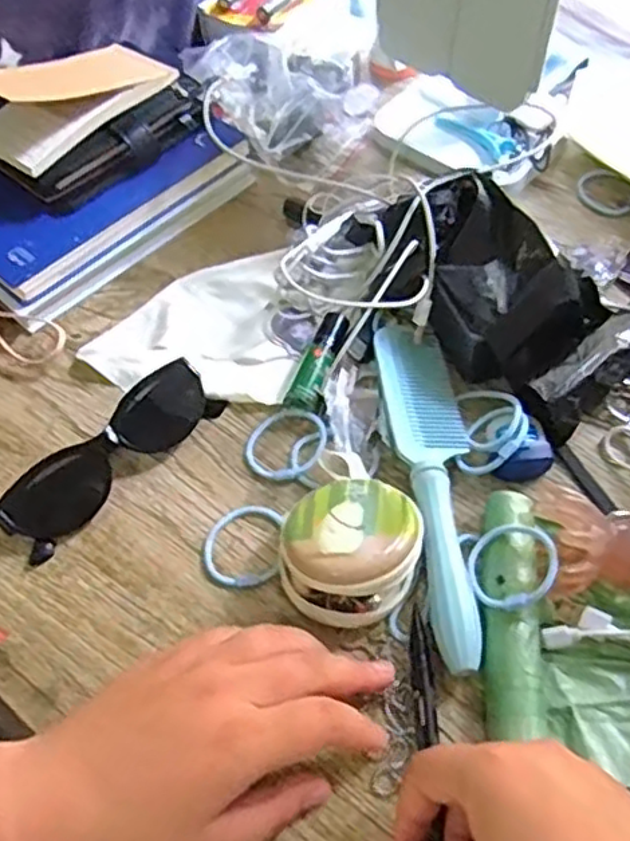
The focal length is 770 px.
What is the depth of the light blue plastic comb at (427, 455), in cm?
43.5
